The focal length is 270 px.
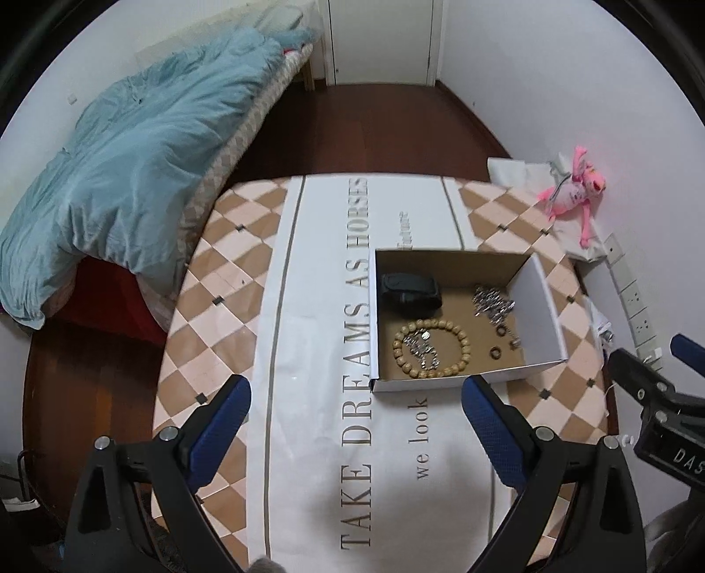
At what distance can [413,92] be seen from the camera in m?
1.652

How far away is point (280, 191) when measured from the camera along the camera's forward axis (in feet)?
1.302

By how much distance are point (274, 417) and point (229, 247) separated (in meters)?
0.238

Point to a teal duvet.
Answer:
(124,176)

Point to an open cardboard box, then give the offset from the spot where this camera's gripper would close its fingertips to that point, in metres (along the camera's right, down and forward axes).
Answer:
(540, 304), offset (0.191, -0.030, 0.100)

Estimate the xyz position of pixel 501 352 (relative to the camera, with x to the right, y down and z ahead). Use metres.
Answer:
(0.163, 0.059, 0.266)

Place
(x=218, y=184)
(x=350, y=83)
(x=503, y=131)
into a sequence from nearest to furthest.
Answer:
1. (x=218, y=184)
2. (x=503, y=131)
3. (x=350, y=83)

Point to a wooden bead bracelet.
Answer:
(430, 348)

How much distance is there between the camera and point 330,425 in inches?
9.44

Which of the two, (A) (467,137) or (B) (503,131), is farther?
(A) (467,137)

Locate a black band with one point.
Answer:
(410, 289)

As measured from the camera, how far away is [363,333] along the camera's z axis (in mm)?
284

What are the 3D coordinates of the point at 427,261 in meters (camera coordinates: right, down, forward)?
(0.072, -0.038, 0.260)

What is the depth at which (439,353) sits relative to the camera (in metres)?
0.269

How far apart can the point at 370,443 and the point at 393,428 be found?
0.027m

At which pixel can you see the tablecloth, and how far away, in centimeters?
[317, 309], 29.8 centimeters

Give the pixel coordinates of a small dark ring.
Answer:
(496, 353)

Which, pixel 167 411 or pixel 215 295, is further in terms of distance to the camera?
pixel 215 295

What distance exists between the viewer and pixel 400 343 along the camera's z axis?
0.888 feet

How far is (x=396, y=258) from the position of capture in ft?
0.845

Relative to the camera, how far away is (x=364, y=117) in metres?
1.390

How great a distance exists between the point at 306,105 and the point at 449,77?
1.145 metres

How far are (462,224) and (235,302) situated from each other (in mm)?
322
